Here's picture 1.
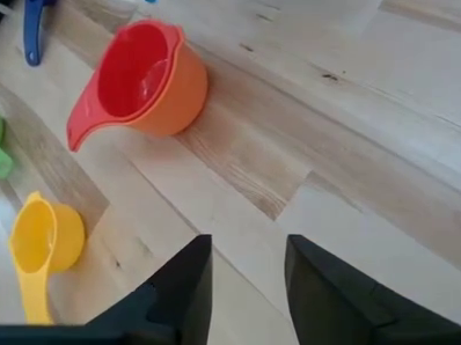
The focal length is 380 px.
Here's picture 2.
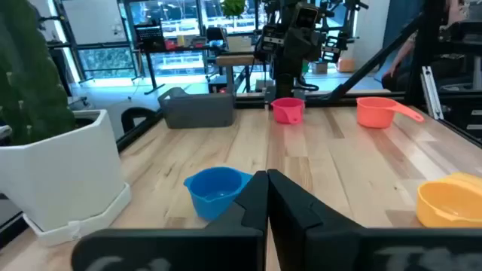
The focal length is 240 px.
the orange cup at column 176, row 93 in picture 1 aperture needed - 10.5 centimeters
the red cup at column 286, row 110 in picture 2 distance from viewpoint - 60.5 centimeters
